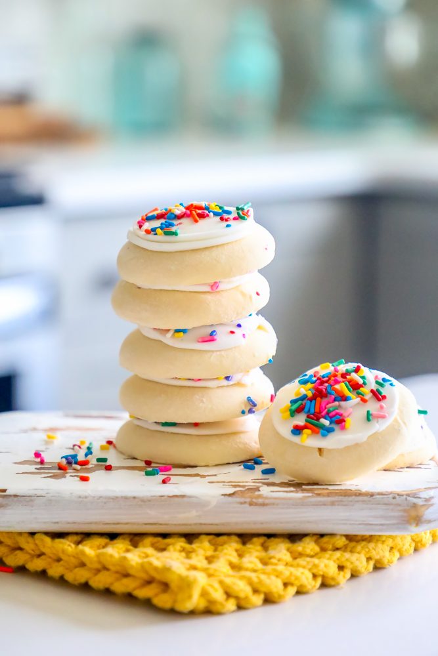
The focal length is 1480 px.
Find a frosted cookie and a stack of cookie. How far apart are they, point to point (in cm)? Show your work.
Frosted cookie: at (199, 350), depth ≈ 60.9 cm
Stack of cookie: at (195, 334), depth ≈ 61.0 cm
Gap across the image ≈ 0.7 cm
Depth gap = 61.0 − 60.9 = 0.1 cm
Distance = √(gap across the image² + depth gap²) = √(0.7² + 0.1²) = 0.7 cm
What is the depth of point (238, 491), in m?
0.574
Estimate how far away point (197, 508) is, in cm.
57.2
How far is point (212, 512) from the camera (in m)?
0.571
